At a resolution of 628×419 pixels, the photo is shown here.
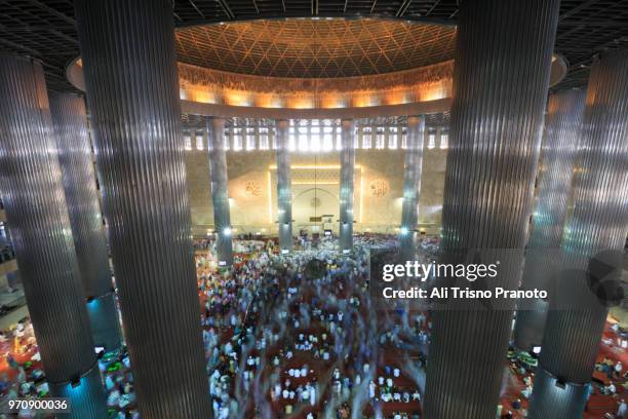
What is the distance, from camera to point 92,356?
933 centimetres

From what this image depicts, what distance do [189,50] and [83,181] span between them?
7428 mm

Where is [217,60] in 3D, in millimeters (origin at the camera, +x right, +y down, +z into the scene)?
(-4927, -7585, 15781)

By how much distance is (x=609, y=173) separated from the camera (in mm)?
7348

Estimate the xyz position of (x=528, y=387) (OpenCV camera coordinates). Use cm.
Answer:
(765, 634, 1105)

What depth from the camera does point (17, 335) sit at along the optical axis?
14594mm

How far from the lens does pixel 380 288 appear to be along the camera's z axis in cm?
1850

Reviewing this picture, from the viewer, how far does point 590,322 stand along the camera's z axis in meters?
7.98

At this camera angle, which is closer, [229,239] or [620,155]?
[620,155]

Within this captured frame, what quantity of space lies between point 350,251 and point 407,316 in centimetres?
882

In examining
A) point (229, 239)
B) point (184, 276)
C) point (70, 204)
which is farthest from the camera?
point (229, 239)

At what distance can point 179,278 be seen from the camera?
510cm

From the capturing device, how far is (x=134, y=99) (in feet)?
14.2

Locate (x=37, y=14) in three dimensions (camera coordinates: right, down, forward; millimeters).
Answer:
(-5637, -3964, 6332)

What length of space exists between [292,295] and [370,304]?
4.27 metres

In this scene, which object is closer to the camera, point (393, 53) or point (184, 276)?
point (184, 276)

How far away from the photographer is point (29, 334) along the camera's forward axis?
1466 centimetres

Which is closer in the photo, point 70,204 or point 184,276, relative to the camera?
point 184,276

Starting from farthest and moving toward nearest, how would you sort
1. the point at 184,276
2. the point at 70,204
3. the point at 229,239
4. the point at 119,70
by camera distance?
1. the point at 229,239
2. the point at 70,204
3. the point at 184,276
4. the point at 119,70

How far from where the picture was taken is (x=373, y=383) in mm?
10727

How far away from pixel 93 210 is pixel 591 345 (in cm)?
1744

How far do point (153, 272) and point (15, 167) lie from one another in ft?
18.6

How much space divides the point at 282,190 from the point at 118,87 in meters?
17.8
